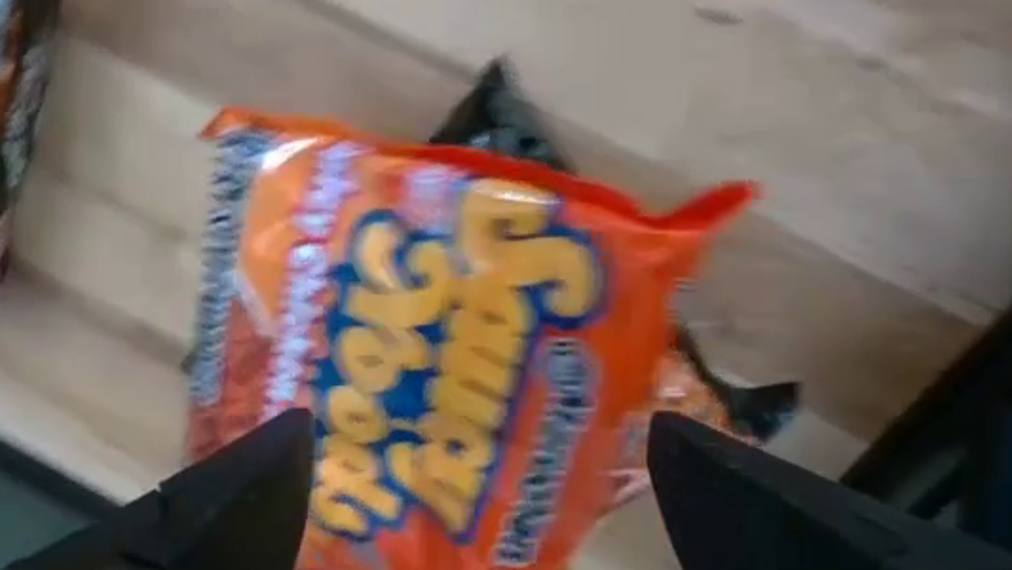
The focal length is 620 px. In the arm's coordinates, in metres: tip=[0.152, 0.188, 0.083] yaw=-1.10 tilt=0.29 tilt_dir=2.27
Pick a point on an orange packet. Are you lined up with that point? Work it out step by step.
Orange packet: pixel (443, 418)
Where the gripper would land: (500, 392)
Error right in the image: about -0.012 m
Error up in the image: about -0.008 m
Image right, in the arm's axes = (cos(yaw), sin(yaw)) = (cos(-1.10), sin(-1.10)) = (0.454, -0.891)
Image up, in the arm's axes = (-sin(yaw), cos(yaw)) = (0.891, 0.454)
Move = error right * image right + error up * image up = -0.012 * (0.454, -0.891) + (-0.008) * (0.891, 0.454) = (-0.013, 0.007) m
New position = tip + move = (0.152, 0.188) + (-0.013, 0.007) = (0.139, 0.195) m
Length of the move = sqrt((-0.013)^2 + 0.007^2) = 0.015 m
Lined up (within 0.02 m)? 0.015 < 0.02, so yes
